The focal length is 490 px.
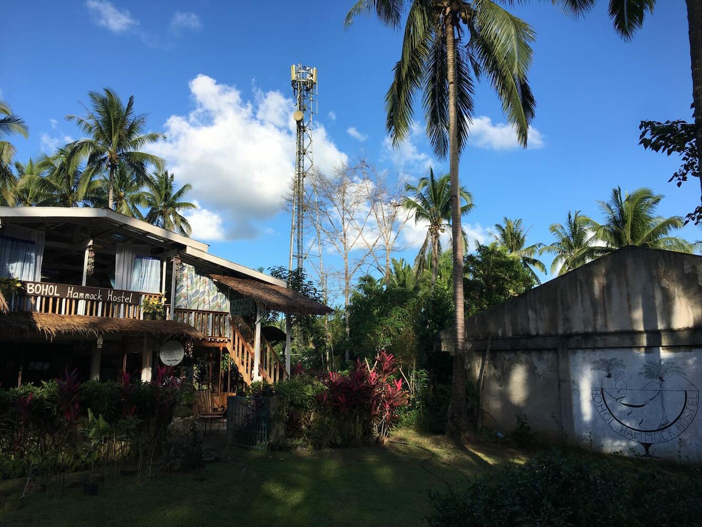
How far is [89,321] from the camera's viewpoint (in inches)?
478

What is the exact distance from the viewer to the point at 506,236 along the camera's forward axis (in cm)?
3691

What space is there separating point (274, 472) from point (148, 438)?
241 centimetres

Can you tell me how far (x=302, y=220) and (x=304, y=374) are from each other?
17523 millimetres

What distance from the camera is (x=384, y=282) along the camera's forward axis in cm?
3206

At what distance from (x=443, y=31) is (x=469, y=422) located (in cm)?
1090

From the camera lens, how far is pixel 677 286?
988 cm

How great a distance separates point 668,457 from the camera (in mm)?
9688

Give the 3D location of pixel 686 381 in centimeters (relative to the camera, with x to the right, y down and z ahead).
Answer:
(667, 235, 966)

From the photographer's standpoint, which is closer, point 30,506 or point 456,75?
point 30,506

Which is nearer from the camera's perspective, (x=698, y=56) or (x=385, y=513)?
(x=698, y=56)

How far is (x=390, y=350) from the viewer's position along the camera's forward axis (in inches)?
702

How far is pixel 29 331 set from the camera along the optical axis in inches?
443

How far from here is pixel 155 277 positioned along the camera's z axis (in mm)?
14523

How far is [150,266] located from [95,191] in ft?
74.0

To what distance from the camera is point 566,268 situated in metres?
33.4

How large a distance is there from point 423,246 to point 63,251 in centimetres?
2170

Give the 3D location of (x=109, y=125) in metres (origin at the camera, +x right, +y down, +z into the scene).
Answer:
(-13.37, -7.66, 26.97)

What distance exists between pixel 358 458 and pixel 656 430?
19.9 ft

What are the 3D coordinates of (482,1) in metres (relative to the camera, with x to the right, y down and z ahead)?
(3.44, -6.87, 12.77)

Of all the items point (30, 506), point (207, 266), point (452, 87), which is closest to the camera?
point (30, 506)

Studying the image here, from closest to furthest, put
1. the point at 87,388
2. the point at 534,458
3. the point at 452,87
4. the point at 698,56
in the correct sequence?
the point at 534,458
the point at 698,56
the point at 87,388
the point at 452,87

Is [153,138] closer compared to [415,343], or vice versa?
[415,343]
